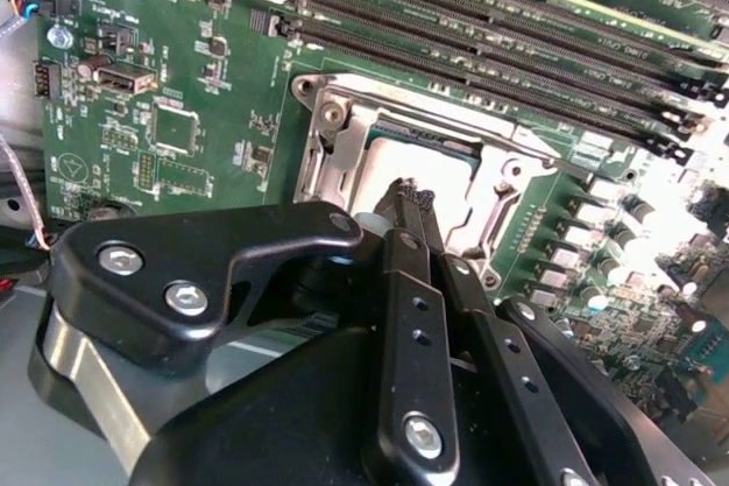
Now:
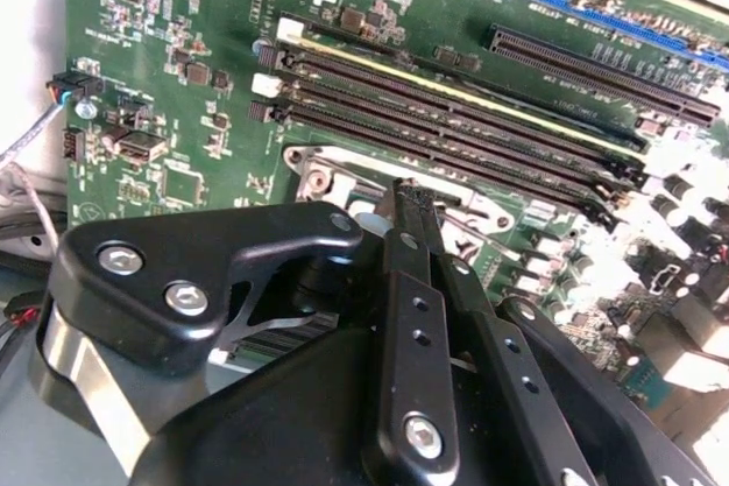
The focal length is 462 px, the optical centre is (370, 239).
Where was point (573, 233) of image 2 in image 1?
[631, 175]
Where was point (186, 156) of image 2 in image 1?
[179, 92]
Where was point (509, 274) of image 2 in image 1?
[554, 227]
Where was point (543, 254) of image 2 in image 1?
[595, 200]
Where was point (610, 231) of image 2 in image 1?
[682, 163]
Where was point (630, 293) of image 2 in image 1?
[695, 246]
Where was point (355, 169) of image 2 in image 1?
[377, 100]
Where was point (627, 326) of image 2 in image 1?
[693, 284]
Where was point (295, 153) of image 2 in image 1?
[305, 83]
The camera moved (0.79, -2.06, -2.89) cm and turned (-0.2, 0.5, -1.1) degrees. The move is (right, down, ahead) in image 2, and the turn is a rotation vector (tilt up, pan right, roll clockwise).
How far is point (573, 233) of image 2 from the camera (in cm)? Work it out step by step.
In image 1: (631, 175)
Lens distortion: small
With the camera's turn undone = (631, 175) rotated by (0.2, -0.5, 1.1) degrees = (627, 179)
Disparity in x = 627 - 573 = 54 px
Pixels from centre = 627 - 370 = 257 px
Depth = (focal length * move right - pixels from centre * move ahead) / disparity = (462 * 0.79 - 257 * (-2.89)) / 54 = (364.98 - (-742.73)) / 54 = 1107.71 / 54 = 20.5 cm
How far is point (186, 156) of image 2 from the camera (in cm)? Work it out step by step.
In image 1: (179, 92)
Lens distortion: small
With the camera's turn undone = (179, 92) rotated by (0.2, -0.5, 1.1) degrees = (177, 86)
Disparity in y = 86 - 156 = -70 px
Pixels from centre = 86 - 239 = -153 px
Depth = (focal length * move down - pixels from centre * move ahead) / disparity = (462 * (-2.06) - (-153) * (-2.89)) / (-70) = (-951.72 - 442.17) / (-70) = -1393.89 / (-70) = 19.9 cm
